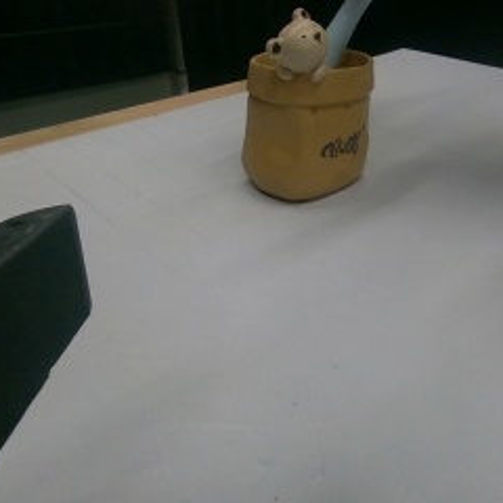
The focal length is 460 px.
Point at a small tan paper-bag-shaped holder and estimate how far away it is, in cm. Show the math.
Position in the image: (307, 141)
Opposite edges: (301, 199), (310, 77)
Size in the image = sqrt((310 - 301)**2 + (199 - 77)**2) = 122 px
Actual size ~ 7.0 cm
Distance from the camera = focal length * actual size / size in the image = 460 * 7.0 / 122 = 26.4 cm
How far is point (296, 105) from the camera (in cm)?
25.3
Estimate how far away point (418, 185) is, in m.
0.306
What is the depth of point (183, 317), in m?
0.202
